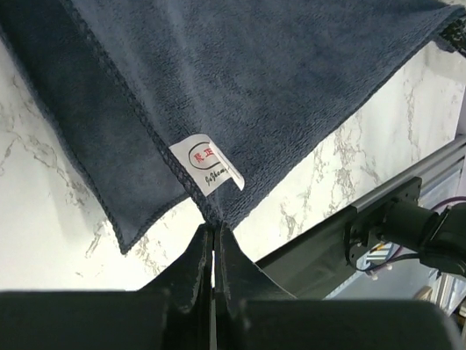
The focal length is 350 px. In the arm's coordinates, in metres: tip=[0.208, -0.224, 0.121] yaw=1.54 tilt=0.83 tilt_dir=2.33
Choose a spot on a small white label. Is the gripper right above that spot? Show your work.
Small white label: pixel (205, 163)
Spot straight below the gripper: (118, 177)
Error right in the picture ≈ 0.002 m
Error up in the picture ≈ 0.028 m
Picture right, in the arm's axes = (cos(yaw), sin(yaw)) = (cos(1.54), sin(1.54)) = (0.031, 1.000)
Picture up, in the arm's axes = (-sin(yaw), cos(yaw)) = (-1.000, 0.031)
Move = error right × picture right + error up × picture up = 0.002 × (0.031, 1.000) + 0.028 × (-1.000, 0.031) = (-0.028, 0.003) m
Goal = tip + move = (0.208, -0.224) + (-0.028, 0.003) = (0.180, -0.221) m
Length of the move = √((-0.028)² + 0.003²) = 0.028 m
Lined up (within 0.02 m)? 0.028 ≥ 0.02, so no
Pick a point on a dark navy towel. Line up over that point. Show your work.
Dark navy towel: pixel (137, 64)
Spot straight below the gripper: (118, 177)
Error right in the picture ≈ -0.002 m
Error up in the picture ≈ 0.069 m
Picture right, in the arm's axes = (cos(yaw), sin(yaw)) = (cos(1.54), sin(1.54)) = (0.031, 1.000)
Picture up, in the arm's axes = (-sin(yaw), cos(yaw)) = (-1.000, 0.031)
Move = error right × picture right + error up × picture up = -0.002 × (0.031, 1.000) + 0.069 × (-1.000, 0.031) = (-0.069, 0.000) m
Goal = tip + move = (0.208, -0.224) + (-0.069, 0.000) = (0.139, -0.224) m
Length of the move = √((-0.069)² + 0.000²) = 0.069 m
Lined up before moving (within 0.02 m)? 0.069 ≥ 0.02, so no
